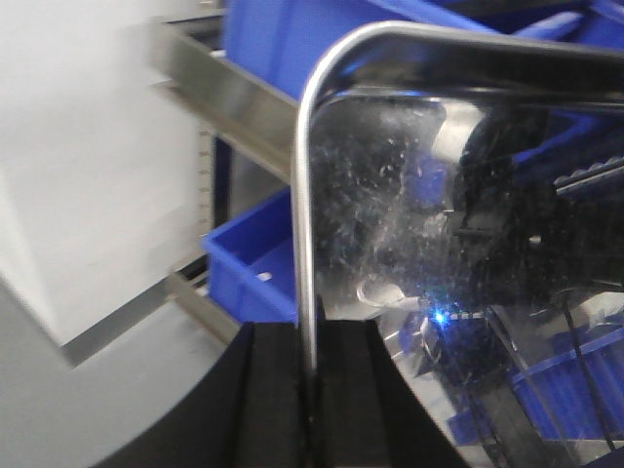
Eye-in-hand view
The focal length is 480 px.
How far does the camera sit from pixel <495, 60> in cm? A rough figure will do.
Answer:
17 cm
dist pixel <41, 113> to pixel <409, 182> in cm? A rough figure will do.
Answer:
71 cm
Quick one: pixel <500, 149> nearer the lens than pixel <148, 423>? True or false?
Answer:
true
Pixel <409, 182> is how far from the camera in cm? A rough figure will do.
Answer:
19 cm
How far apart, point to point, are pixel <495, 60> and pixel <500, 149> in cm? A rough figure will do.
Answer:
5 cm
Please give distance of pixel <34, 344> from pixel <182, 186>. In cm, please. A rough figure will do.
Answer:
55 cm
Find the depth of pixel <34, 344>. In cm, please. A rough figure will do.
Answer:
121 cm
